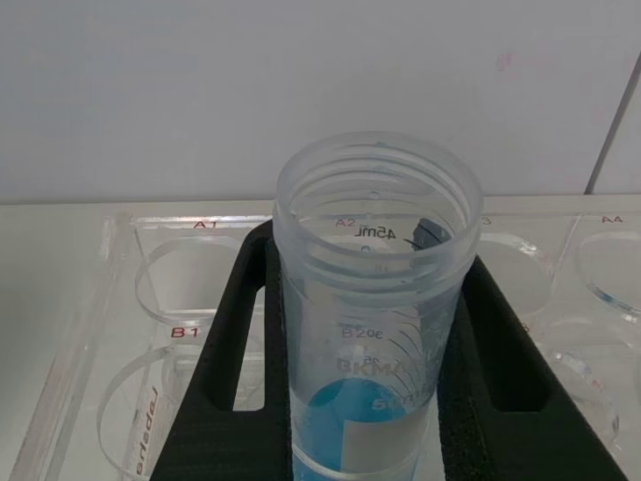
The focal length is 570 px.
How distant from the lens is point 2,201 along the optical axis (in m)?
0.29

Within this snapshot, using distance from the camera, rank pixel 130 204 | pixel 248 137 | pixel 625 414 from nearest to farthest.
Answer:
pixel 625 414 < pixel 248 137 < pixel 130 204

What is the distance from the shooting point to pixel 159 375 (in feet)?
0.73

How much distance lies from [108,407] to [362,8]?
180 millimetres

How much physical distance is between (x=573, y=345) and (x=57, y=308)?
0.712 feet

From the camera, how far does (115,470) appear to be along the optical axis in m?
0.19

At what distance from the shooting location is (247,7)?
0.714 feet

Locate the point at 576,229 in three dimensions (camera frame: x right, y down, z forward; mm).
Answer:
(117, -5, 260)

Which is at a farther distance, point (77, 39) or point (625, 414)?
point (77, 39)

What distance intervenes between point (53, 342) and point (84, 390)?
0.03 meters

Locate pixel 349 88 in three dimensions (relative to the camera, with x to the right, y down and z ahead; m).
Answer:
(0.012, -0.064, 0.242)

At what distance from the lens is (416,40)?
0.747 feet

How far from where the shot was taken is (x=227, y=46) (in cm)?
22.9

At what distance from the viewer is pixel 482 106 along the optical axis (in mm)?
248

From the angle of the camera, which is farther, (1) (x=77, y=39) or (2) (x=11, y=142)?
(2) (x=11, y=142)

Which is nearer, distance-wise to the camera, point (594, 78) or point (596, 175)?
point (594, 78)

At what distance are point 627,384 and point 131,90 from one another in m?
0.23

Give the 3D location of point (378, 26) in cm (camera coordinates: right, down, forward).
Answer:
(2.2, -8.3, 22.3)

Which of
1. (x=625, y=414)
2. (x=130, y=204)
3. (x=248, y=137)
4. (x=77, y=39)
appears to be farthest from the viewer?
(x=130, y=204)

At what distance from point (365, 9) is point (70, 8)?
11.4 cm

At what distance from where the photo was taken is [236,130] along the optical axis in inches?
10.11

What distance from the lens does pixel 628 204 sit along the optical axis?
0.27 m

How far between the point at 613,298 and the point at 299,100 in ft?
0.51
